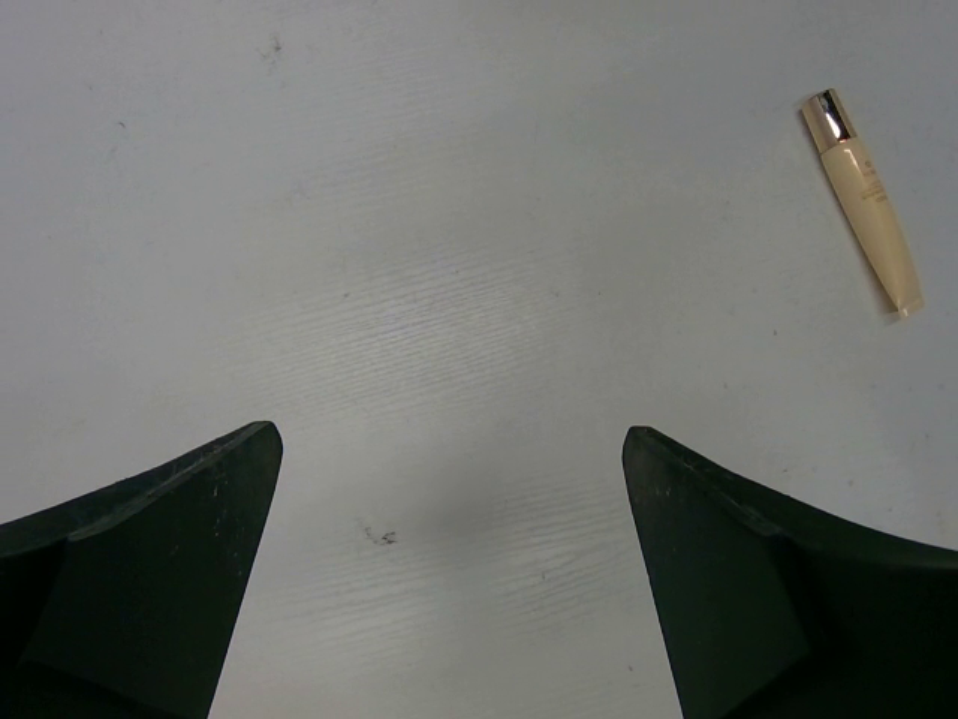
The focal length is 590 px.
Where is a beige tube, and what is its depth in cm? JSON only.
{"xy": [849, 168], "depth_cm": 29.9}
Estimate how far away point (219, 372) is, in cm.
31.0
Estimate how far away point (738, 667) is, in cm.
8.6
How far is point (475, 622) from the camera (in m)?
0.30
